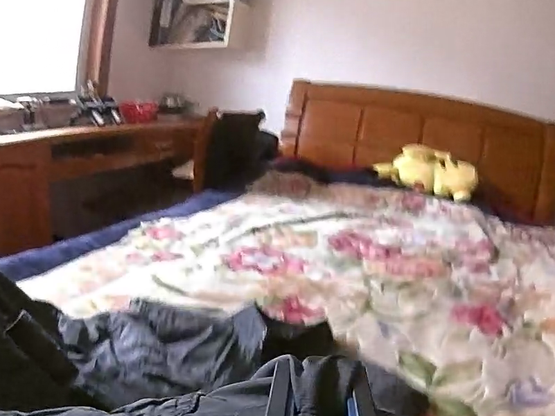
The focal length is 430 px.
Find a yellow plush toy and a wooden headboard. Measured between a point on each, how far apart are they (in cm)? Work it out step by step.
Yellow plush toy: at (425, 168), depth ≈ 193.1 cm
Wooden headboard: at (336, 125), depth ≈ 217.4 cm
Gap in the image plane ≈ 49.5 cm
Depth gap = 217.4 − 193.1 = 24.3 cm
Straight-line distance = √(gap in the image plane² + depth gap²) = √(49.5² + 24.3²) = 55.1 cm
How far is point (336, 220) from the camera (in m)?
1.632
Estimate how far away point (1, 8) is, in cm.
125.1
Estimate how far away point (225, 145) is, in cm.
173.3
